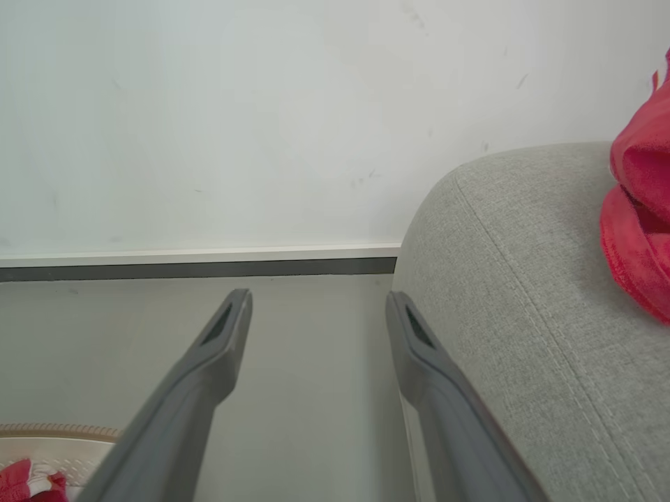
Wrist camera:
If I'm looking through this camera, how far away is the spot at column 8, row 84 (centimetres)? Answer in a sentence.
From where the picture was taken, the spot at column 8, row 84 is about 49.4 cm away.
In this picture, how far from the camera is the spot at column 600, row 35 (centimetres)? Answer in a sentence.
The scene depth at the spot at column 600, row 35 is 46.1 cm.
How far into the scene is the spot at column 526, row 171, counting from the camera (centimetres)? Answer in a sentence.
In this image, the depth of the spot at column 526, row 171 is roughly 27.0 cm.
Tell me the distance from the viewpoint to the spot at column 442, row 442. Measure in centimetres. Answer in a sentence.
The spot at column 442, row 442 is at a depth of 6.4 cm.
depth of the spot at column 148, row 137
Measure in centimetres. Answer in a sentence.
Seen from the camera, the spot at column 148, row 137 lies at a depth of 54.3 cm.
how far away is the spot at column 50, row 362 from the camera in this shot
Measure in centimetres. Answer in a sentence.
Relative to the camera, the spot at column 50, row 362 sits at a depth of 54.0 cm.
